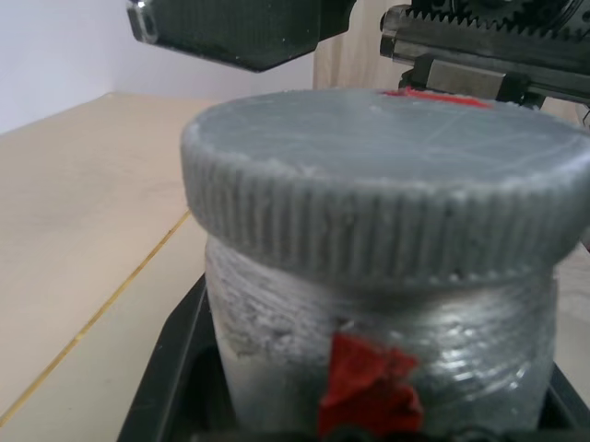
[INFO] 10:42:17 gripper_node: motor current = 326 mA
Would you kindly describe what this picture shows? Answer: A grey container with a ribbed lid and red patches is seen up close beneath dark gripper parts, with a pale surface marked by a yellow line beside it.
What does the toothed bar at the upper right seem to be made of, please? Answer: It seems to be made of dark metal or hard plastic.
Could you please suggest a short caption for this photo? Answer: Capped container near a gripper
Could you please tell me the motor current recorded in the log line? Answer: The recorded motor current is 326 mA.
Please report the distance between the lens and the spot at <283, 300>. Answer: Around 6 centimeters.
Which object has the greater depth, the spot at <171, 219> or the jar near <387, 367>? Answer: The spot at <171, 219>.
